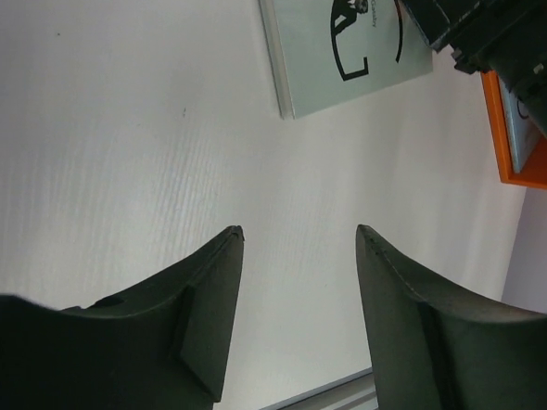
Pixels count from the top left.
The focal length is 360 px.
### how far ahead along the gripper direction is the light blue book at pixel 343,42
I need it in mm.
approximately 230 mm

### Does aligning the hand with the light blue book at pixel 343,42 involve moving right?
yes

